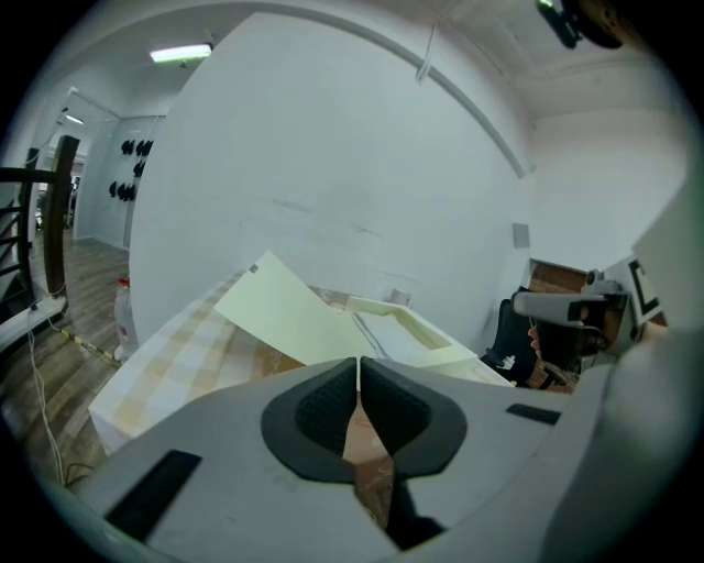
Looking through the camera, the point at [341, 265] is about 68.7 centimetres away.
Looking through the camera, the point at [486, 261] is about 100.5 centimetres away.
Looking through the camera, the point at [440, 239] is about 81.5 centimetres away.
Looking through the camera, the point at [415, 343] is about 43.5 centimetres away.
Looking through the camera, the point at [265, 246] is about 57.6 centimetres away.
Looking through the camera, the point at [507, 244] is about 107.1 centimetres away.
